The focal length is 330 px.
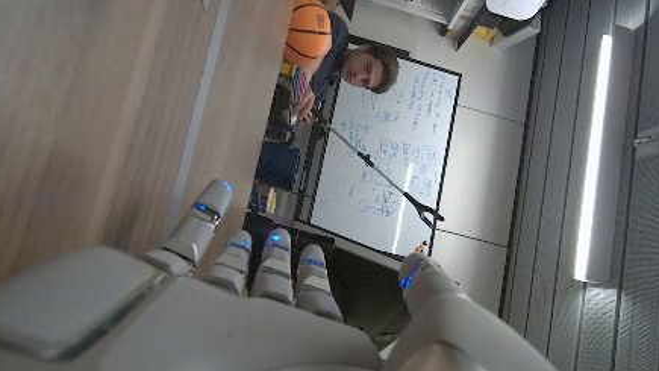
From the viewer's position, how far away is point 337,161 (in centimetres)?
207.9

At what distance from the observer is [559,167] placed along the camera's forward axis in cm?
201.7

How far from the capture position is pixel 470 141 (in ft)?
8.047

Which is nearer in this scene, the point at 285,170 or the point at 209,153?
the point at 209,153

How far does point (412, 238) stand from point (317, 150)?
0.784 m

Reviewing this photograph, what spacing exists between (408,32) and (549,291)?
1871 millimetres

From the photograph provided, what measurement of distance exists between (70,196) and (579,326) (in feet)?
6.909

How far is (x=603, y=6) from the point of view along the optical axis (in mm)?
1990

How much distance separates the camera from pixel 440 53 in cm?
255.7

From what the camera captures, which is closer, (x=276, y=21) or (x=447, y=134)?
(x=276, y=21)

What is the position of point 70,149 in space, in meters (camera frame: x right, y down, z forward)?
(-0.102, -0.013, 0.139)

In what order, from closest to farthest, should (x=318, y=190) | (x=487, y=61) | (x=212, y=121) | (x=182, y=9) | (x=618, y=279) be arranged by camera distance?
(x=182, y=9)
(x=212, y=121)
(x=618, y=279)
(x=318, y=190)
(x=487, y=61)

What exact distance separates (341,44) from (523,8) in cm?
119.0

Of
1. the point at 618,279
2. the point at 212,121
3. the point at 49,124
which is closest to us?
the point at 49,124

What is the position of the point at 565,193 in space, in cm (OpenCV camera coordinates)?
(138.6, 4.5, 191.8)

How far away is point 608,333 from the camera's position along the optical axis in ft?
4.735

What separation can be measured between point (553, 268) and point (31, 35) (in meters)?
2.283

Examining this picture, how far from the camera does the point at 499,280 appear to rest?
2.280 meters

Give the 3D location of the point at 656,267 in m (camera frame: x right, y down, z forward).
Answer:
(1.358, 0.315, 1.318)

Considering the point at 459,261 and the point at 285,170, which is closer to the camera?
the point at 285,170

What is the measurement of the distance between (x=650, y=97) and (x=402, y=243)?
1.348m

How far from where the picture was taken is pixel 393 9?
254.8 centimetres

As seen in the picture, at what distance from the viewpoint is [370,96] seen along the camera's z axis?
216.2cm
